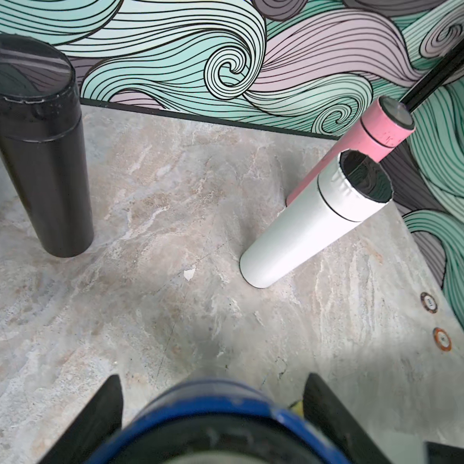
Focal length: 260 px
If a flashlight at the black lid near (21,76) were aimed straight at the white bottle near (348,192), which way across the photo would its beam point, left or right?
right

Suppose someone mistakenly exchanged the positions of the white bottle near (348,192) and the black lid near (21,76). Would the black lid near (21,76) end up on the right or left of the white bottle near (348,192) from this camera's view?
right

